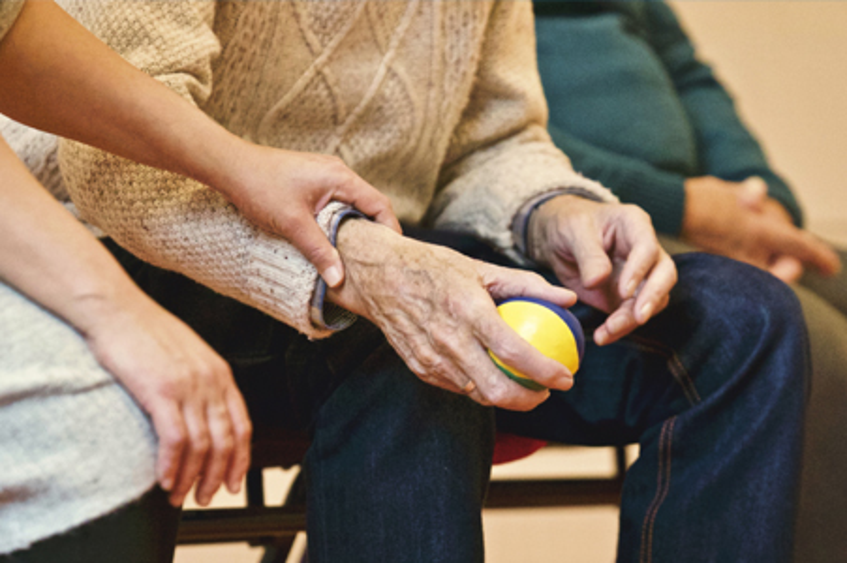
- Please report how much more distance separates the camera from point (348, 14) than from point (0, 319). (in mm)
- ~272 mm
- For this image, determine the depth of the yellow and blue ball near (543, 334). (in mm)
- ~622 mm
- Can you tell how far point (222, 256) is from the camera, in mm?
- ~677 mm
